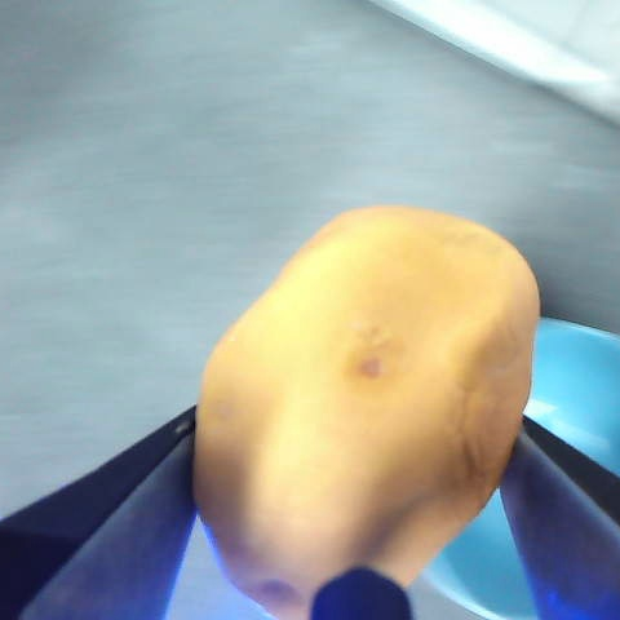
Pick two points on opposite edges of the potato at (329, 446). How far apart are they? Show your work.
Real size ≈ 7.6 cm
Edges: (223, 566), (511, 244)
Size in the image = √((511 - 223)² + (566 - 244)²) = 432 px
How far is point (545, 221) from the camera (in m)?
0.306
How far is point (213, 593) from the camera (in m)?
0.267
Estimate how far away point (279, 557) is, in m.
0.089
